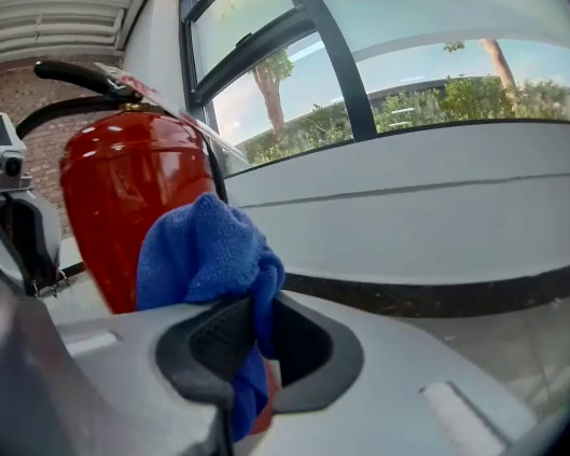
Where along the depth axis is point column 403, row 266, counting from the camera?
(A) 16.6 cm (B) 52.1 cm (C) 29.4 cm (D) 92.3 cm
C
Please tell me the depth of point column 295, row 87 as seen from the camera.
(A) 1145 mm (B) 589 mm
B
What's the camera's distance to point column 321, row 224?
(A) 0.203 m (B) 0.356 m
B
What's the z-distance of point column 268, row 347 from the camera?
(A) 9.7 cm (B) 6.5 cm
A
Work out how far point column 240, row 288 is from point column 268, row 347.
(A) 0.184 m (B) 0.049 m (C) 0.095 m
B
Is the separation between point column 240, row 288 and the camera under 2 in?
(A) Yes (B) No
B
